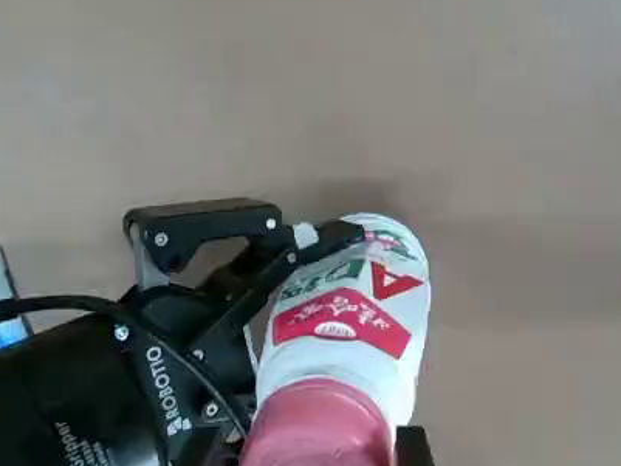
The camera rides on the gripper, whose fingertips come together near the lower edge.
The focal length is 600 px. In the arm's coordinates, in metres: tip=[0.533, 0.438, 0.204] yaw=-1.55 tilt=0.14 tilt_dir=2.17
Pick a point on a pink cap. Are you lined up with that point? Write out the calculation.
Pink cap: pixel (312, 463)
Spot straight below the gripper: (313, 449)
Offset right in the picture: about 0.001 m
Offset up in the picture: about 0.000 m
Picture right, in the arm's axes = (cos(yaw), sin(yaw)) = (cos(-1.55), sin(-1.55)) = (0.021, -1.000)
Picture up, in the arm's axes = (-sin(yaw), cos(yaw)) = (1.000, 0.021)
Move = offset right * picture right + offset up * picture up = 0.001 * (0.021, -1.000) + 0.000 * (1.000, 0.021) = (0.000, -0.001) m
Goal = tip + move = (0.533, 0.438) + (0.000, -0.001) = (0.533, 0.437) m
Distance to move = sqrt(0.000^2 + (-0.001)^2) = 0.001 m
Lined up (within 0.02 m)? 0.001 < 0.02, so yes
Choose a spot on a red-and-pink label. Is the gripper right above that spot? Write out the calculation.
Red-and-pink label: pixel (353, 304)
Spot straight below the gripper: (313, 449)
Offset right in the picture: about 0.004 m
Offset up in the picture: about 0.023 m
Picture right, in the arm's axes = (cos(yaw), sin(yaw)) = (cos(-1.55), sin(-1.55)) = (0.021, -1.000)
Picture up, in the arm's axes = (-sin(yaw), cos(yaw)) = (1.000, 0.021)
Move = offset right * picture right + offset up * picture up = 0.004 * (0.021, -1.000) + 0.023 * (1.000, 0.021) = (0.023, -0.004) m
Goal = tip + move = (0.533, 0.438) + (0.023, -0.004) = (0.556, 0.434) m
Distance to move = sqrt(0.023^2 + (-0.004)^2) = 0.023 m
Lined up (within 0.02 m)? 0.023 >= 0.02, so no
